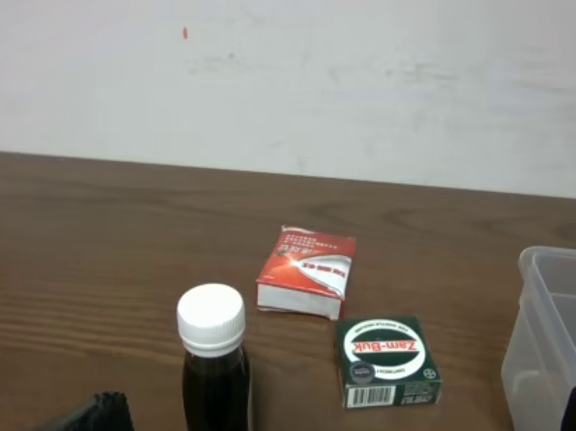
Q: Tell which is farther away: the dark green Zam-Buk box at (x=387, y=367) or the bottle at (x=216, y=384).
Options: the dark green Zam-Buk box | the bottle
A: the dark green Zam-Buk box
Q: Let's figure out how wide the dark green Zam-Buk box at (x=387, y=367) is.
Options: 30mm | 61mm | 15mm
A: 61mm
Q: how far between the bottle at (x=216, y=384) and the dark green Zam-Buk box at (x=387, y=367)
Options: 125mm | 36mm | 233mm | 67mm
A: 125mm
